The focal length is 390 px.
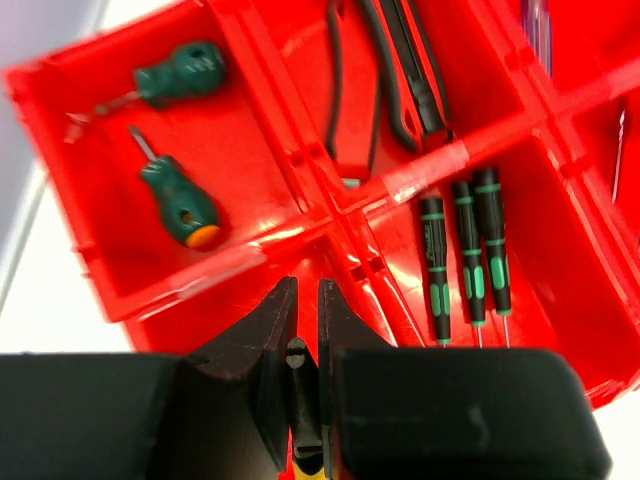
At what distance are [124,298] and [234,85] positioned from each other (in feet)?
0.527

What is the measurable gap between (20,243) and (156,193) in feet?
0.384

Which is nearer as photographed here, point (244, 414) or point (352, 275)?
point (244, 414)

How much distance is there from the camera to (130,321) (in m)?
0.185

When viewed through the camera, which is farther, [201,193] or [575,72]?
[575,72]

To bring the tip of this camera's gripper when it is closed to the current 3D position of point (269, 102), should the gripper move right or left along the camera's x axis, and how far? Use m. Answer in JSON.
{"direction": "left", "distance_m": 0.020}

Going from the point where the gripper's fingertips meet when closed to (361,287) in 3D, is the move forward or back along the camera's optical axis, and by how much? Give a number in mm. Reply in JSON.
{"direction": "forward", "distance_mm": 41}

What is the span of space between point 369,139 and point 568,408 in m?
0.238

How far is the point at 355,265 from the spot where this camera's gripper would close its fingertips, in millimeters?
47

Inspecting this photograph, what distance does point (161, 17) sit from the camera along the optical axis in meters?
0.233

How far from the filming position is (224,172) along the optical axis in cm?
26.3

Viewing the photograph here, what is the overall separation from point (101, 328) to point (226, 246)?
10.3cm

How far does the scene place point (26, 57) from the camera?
0.263 metres

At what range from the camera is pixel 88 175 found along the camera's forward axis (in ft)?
0.684

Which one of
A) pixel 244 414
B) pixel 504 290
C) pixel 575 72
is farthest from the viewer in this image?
pixel 575 72

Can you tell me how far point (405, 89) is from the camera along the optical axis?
0.243 m

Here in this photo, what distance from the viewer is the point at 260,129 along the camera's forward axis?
0.265m

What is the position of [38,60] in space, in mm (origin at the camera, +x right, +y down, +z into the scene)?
(-156, -102, 213)

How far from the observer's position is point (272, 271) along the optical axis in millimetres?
258

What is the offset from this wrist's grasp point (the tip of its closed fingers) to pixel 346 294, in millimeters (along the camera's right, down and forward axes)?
(19, 9, 57)

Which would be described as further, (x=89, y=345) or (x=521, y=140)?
(x=89, y=345)

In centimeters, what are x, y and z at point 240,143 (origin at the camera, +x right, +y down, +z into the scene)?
(-5.5, -6.9, 26.5)

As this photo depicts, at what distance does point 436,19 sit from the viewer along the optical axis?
22.7cm

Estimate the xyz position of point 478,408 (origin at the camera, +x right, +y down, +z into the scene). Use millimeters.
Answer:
(13, 13, 31)

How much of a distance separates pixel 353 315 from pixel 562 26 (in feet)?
0.950

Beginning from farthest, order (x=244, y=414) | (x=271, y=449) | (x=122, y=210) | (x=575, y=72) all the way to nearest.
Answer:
(x=575, y=72), (x=122, y=210), (x=271, y=449), (x=244, y=414)

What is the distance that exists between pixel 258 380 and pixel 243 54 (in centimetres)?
17.7
